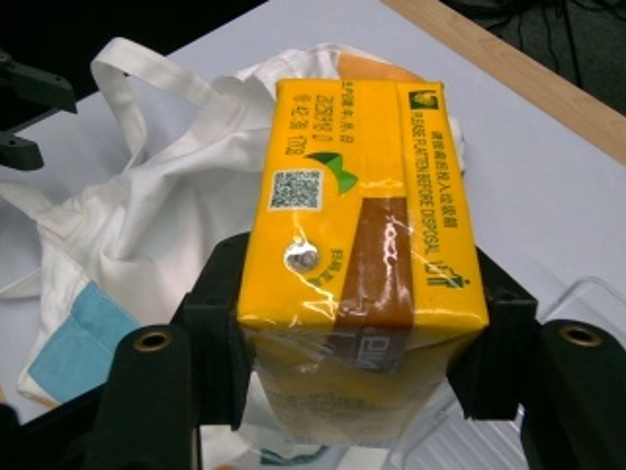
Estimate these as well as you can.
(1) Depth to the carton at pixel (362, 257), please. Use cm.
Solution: about 6.9 cm
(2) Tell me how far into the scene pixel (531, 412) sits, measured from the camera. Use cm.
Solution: about 6.9 cm
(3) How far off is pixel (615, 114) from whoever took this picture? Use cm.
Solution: about 42.1 cm
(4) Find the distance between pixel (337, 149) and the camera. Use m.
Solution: about 0.080 m
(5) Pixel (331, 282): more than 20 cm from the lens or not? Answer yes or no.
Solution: no
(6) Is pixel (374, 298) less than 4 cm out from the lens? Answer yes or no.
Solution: no
